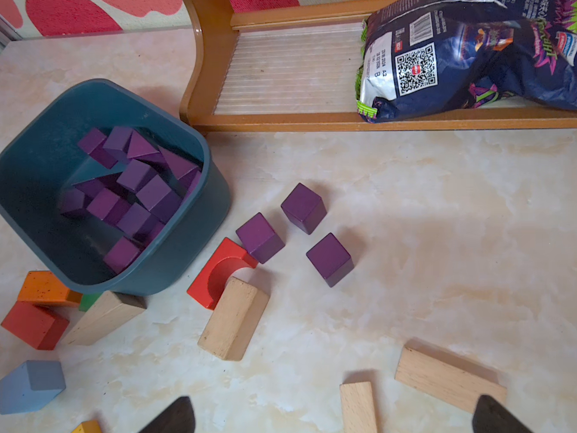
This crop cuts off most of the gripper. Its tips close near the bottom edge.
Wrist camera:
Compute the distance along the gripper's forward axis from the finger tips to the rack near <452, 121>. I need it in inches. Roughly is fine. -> 9 inches.
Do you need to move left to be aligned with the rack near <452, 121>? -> No.
